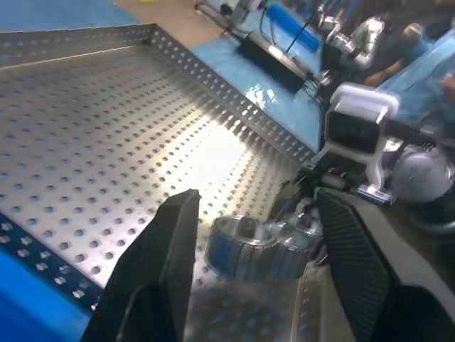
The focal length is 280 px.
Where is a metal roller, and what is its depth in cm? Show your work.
Location: (240, 249)
Opposite edges: (209, 240), (273, 256)
Span in the image = sqrt((273 - 209)^2 + (256 - 240)^2) = 66 px
Real span ≈ 3.7 cm
Distance from the camera = focal length * real span / span in the image = 280 * 3.7 / 66 = 15.7 cm
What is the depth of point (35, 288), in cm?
13.3
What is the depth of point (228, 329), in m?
0.231
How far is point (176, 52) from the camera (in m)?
0.490
